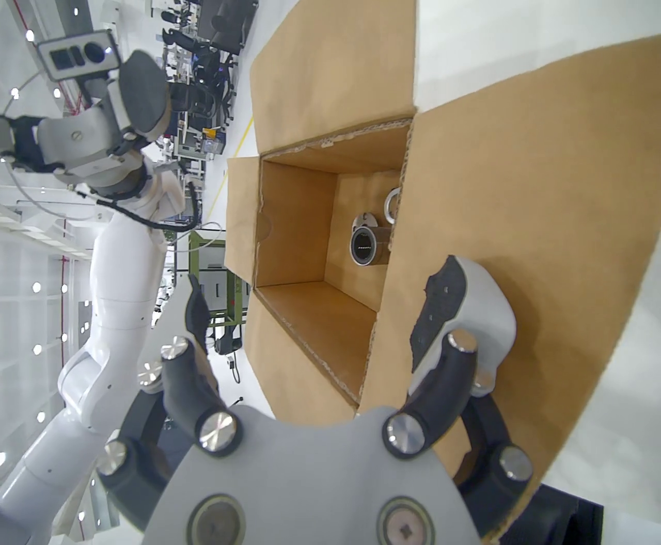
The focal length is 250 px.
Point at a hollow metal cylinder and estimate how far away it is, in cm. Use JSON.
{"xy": [368, 246], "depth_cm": 32.0}
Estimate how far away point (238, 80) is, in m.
3.62
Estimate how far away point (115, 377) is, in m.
0.33
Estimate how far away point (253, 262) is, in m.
0.41
